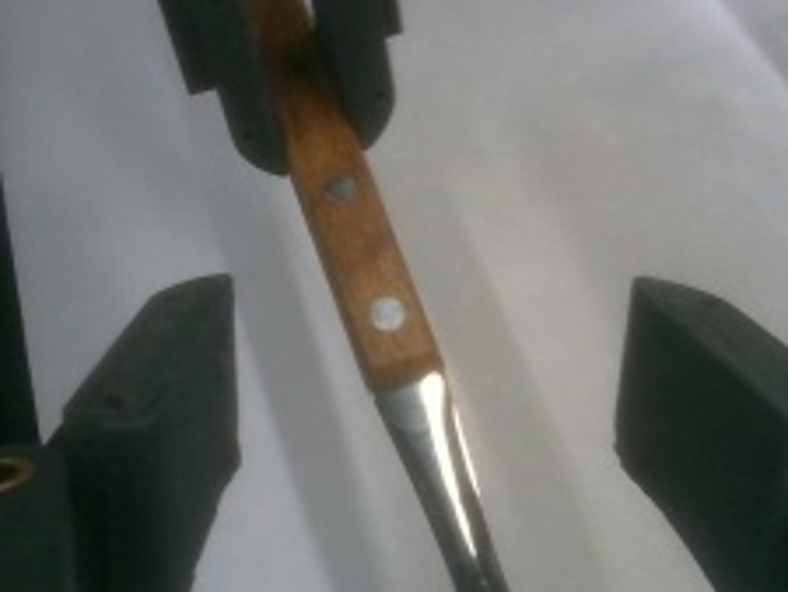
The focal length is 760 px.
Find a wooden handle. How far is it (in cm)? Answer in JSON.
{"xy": [394, 345], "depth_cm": 12.5}
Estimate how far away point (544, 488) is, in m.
0.170
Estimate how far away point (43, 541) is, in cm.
5.9
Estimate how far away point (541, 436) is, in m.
0.175
